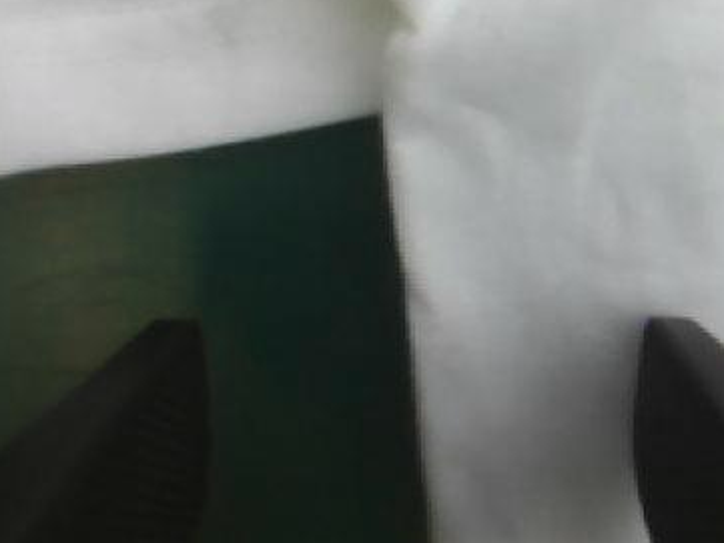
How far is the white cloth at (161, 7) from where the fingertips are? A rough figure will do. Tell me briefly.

Approximately 59 mm.

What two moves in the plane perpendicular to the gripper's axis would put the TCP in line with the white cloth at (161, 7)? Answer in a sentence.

You'd move 34 mm left and 42 mm up.

